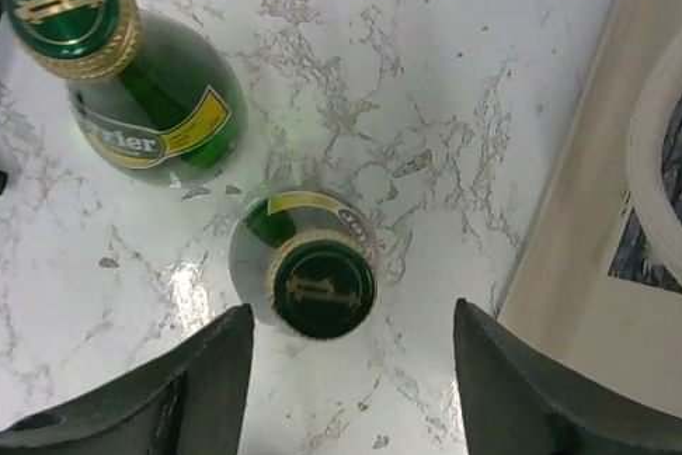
(1) What's the sideways correction so the jaws line up with the bottle seen at (155, 93)?
Solution: 0.061 metres to the left.
(2) From the fingertips, how far forward (along the gripper axis) is the bottle seen at (155, 93)?
Solution: 0.064 metres.
